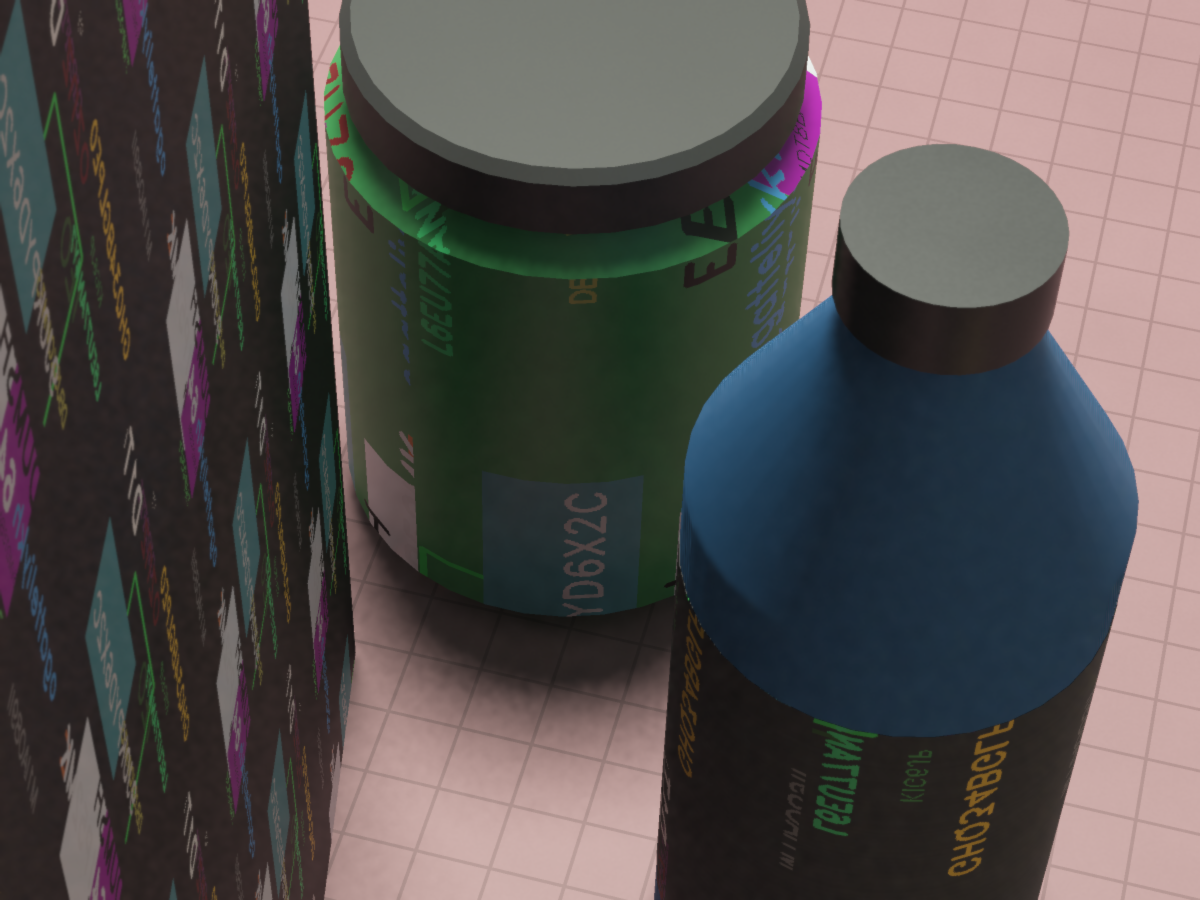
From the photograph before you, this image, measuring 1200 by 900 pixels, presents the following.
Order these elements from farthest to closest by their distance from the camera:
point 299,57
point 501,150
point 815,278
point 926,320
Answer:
point 815,278 → point 501,150 → point 299,57 → point 926,320

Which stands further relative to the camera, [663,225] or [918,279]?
[663,225]

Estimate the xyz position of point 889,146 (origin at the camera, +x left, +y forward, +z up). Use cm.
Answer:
(-6.4, 63.2, 6.8)

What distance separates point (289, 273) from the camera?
40.9 centimetres

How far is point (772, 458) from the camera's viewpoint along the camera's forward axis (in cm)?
39.3

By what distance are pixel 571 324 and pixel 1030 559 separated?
0.373ft

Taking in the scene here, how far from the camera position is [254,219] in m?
0.370

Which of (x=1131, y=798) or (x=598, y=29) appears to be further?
(x=1131, y=798)

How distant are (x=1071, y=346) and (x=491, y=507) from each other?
0.476 ft

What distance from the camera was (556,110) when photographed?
46.4cm

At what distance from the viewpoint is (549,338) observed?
479 millimetres

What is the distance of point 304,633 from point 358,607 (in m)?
0.094

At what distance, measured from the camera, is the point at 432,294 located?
0.480m

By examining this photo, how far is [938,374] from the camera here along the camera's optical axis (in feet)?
1.219

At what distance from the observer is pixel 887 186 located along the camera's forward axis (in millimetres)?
375

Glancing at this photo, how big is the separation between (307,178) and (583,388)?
81mm

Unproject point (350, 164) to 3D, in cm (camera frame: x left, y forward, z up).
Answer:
(4.2, 48.2, 4.8)
